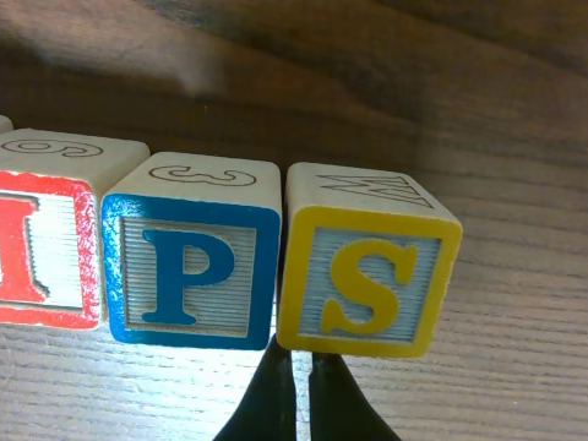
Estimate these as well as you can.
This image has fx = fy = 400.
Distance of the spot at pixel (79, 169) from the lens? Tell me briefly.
Looks like 6.5 cm.

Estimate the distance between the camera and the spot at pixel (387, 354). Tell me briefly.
Roughly 7.7 cm.

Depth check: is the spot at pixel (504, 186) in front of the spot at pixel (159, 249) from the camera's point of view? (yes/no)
no

